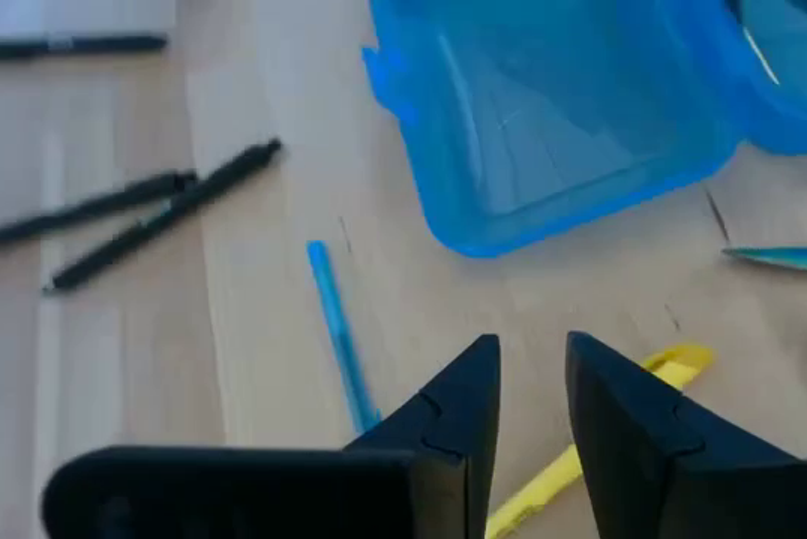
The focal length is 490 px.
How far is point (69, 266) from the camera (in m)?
0.253
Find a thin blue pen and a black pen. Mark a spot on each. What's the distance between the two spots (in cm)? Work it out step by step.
Thin blue pen: pixel (363, 412), depth ≈ 20.8 cm
Black pen: pixel (230, 174), depth ≈ 25.7 cm
Difference across the image ≈ 13.9 cm
Depth difference = 25.7 − 20.8 = 4.9 cm
Straight-line distance = √(difference across the image² + depth difference²) = √(13.9² + 4.9²) = 14.7 cm
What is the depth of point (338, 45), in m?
0.286
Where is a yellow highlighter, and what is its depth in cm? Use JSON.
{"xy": [680, 361], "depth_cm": 18.9}
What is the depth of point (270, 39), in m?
0.297
